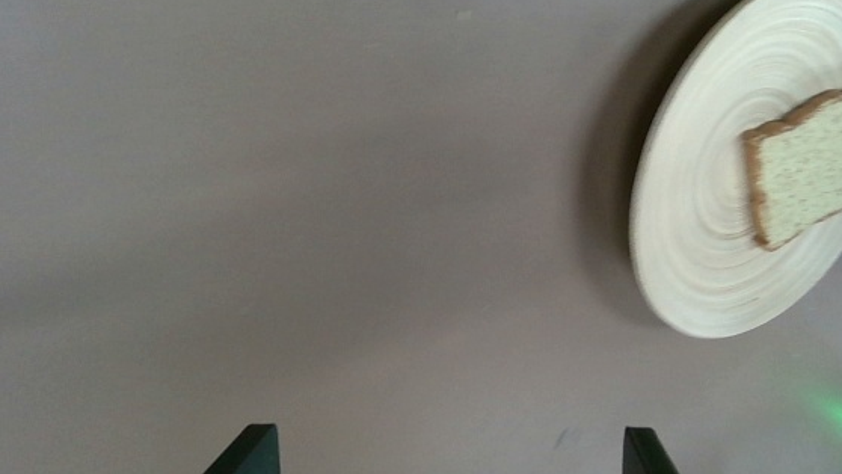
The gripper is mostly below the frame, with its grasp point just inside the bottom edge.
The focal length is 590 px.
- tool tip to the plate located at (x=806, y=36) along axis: 12 inches
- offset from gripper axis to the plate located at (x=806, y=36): right 10 inches / up 8 inches
